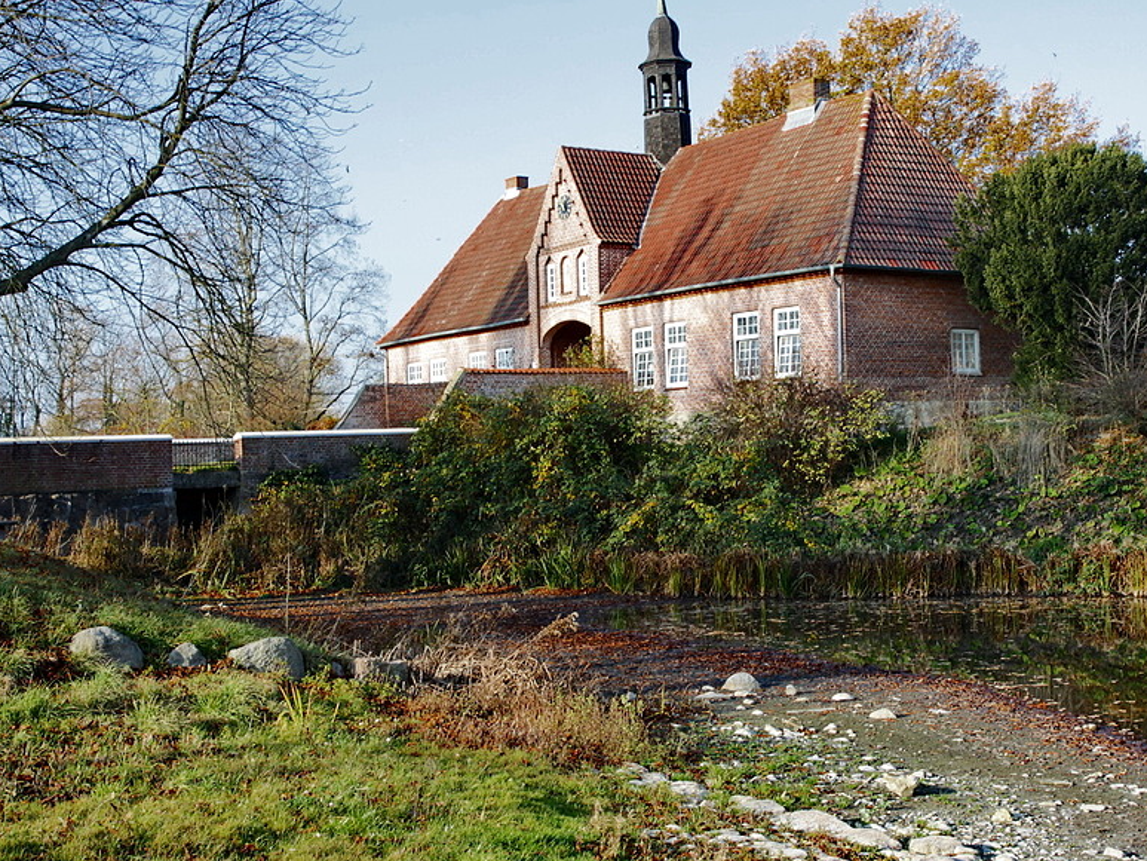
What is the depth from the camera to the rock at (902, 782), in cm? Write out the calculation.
Edges: (875, 782), (923, 778)
True size parallel to the image plane ≈ 28.7 cm
Apparent size = sqrt((923 - 875)^2 + (782 - 778)^2) = 48 px
Focal length ≈ 1270 px
Distance from the camera = focal length * true size / apparent size = 1270 * 28.7 / 48 = 759.4 cm
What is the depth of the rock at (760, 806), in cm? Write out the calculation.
Edges: (728, 801), (785, 811)
True size parallel to the image plane ≈ 32.4 cm
Apparent size = sqrt((785 - 728)^2 + (811 - 801)^2) = 58 px
Distance from the camera = focal length * true size / apparent size = 1270 * 32.4 / 58 = 709.4 cm
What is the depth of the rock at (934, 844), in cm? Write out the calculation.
Edges: (907, 845), (962, 847)
True size parallel to the image plane ≈ 27.7 cm
Apparent size = sqrt((962 - 907)^2 + (847 - 845)^2) = 55 px
Distance from the camera = focal length * true size / apparent size = 1270 * 27.7 / 55 = 639.6 cm
